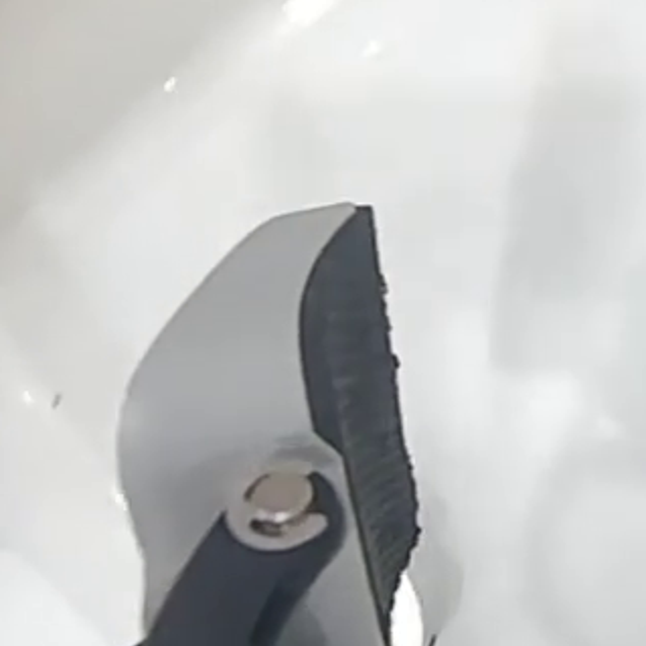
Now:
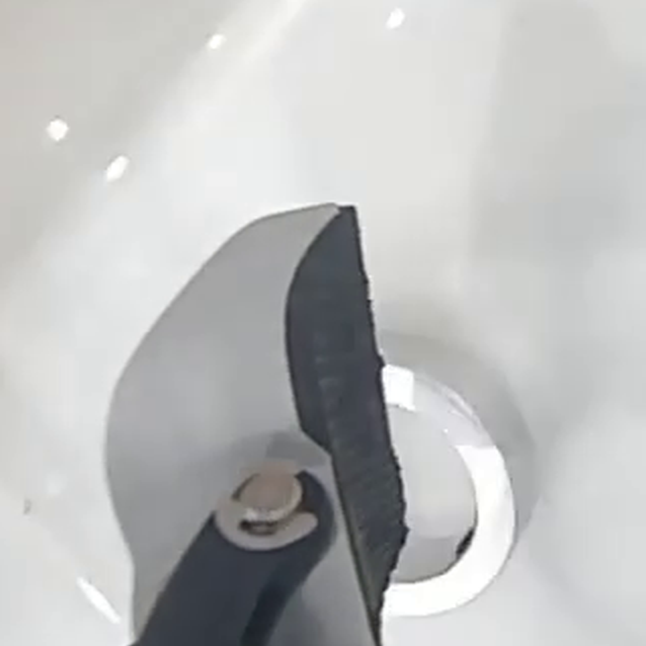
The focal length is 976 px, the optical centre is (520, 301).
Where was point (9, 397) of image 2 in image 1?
[50, 284]
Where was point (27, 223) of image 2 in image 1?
[106, 100]
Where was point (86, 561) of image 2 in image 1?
[103, 466]
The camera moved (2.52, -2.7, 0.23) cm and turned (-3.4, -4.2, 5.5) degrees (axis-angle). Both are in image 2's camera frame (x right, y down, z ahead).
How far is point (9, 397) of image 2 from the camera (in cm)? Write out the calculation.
In image 1: (50, 284)
Lens distortion: too large to triangulate
Depth ≈ 20.3 cm
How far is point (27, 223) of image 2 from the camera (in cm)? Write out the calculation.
In image 1: (106, 100)
Lens distortion: too large to triangulate
Depth ≈ 18.3 cm
